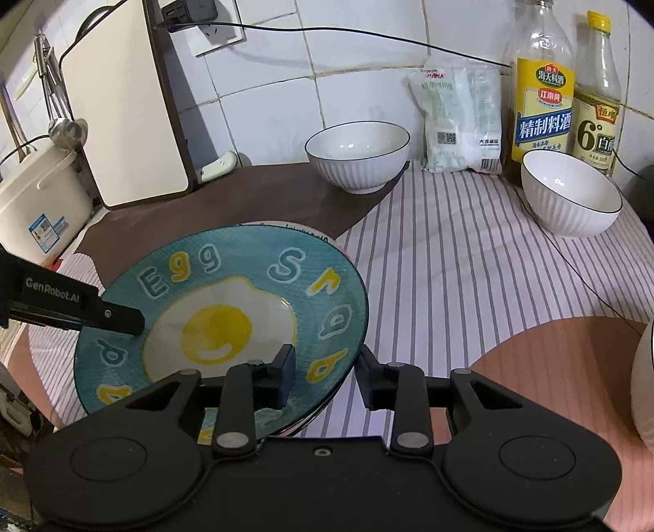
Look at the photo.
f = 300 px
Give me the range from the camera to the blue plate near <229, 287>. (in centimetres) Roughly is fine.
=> 22 cm
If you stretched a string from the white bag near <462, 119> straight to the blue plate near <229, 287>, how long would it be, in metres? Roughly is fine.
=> 0.31 m
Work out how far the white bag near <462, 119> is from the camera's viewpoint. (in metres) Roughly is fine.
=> 0.29 m
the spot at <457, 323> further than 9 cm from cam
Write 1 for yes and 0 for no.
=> 1
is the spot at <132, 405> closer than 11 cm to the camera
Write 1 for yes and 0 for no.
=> 1
